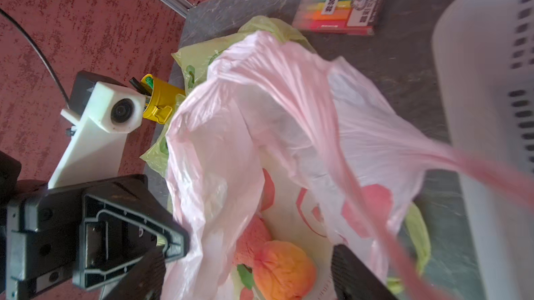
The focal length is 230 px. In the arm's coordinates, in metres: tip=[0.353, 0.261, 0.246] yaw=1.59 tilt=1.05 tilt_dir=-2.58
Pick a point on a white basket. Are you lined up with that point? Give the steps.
White basket: at (502, 32)
Spot straight below the gripper: (381, 242)
Error right in the image: about 0.123 m
Error up in the image: about 0.133 m
Image right, in the arm's axes = (cos(yaw), sin(yaw)) = (cos(1.59), sin(1.59)) = (-0.019, 1.000)
Image up, in the arm's axes = (-sin(yaw), cos(yaw)) = (-1.000, -0.019)
Move = error right * image right + error up * image up = 0.123 * (-0.019, 1.000) + 0.133 * (-1.000, -0.019) = (-0.135, 0.120) m
Goal = tip + move = (0.353, 0.261) + (-0.135, 0.120) = (0.218, 0.381) m
Distance to move = sqrt((-0.135)^2 + 0.120^2) = 0.181 m
Lined up (within 0.02 m)? 0.181 >= 0.02, so no
